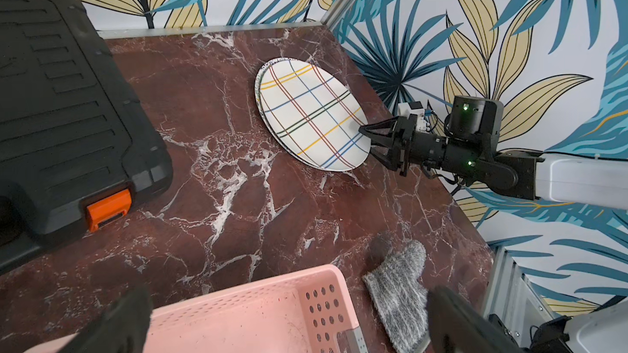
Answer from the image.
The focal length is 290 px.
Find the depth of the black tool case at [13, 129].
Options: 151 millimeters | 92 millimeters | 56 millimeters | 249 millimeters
249 millimeters
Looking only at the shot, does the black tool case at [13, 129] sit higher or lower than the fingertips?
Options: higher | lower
higher
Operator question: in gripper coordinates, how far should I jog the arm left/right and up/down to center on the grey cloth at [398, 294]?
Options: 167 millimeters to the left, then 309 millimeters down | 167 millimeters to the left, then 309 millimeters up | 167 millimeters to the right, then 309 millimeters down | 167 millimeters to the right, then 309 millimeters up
167 millimeters to the right, then 309 millimeters down
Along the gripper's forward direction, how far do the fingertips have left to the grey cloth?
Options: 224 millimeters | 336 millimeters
224 millimeters
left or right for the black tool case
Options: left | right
left
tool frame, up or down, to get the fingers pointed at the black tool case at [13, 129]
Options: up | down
down
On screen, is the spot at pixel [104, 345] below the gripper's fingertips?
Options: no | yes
yes
